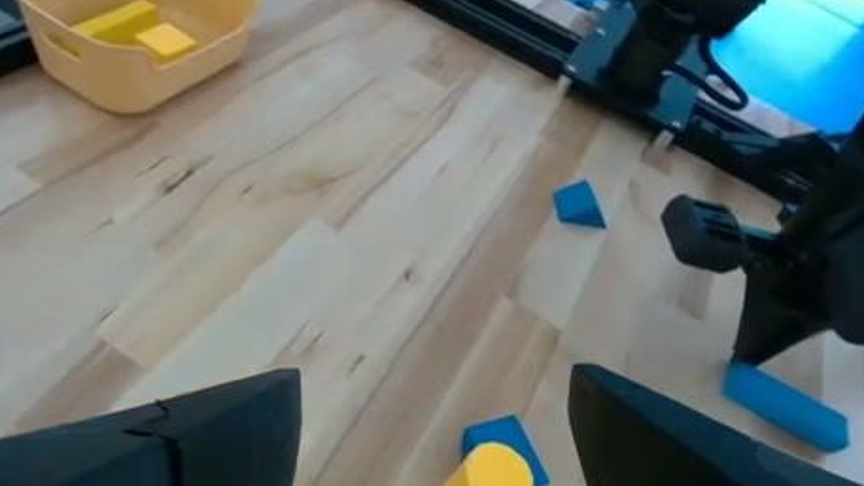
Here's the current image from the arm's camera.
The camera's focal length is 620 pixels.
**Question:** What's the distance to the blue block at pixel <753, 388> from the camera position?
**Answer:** 39.0 centimetres

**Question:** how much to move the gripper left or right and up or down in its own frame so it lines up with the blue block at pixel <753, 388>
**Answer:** 22.9 centimetres right; 13.8 centimetres down

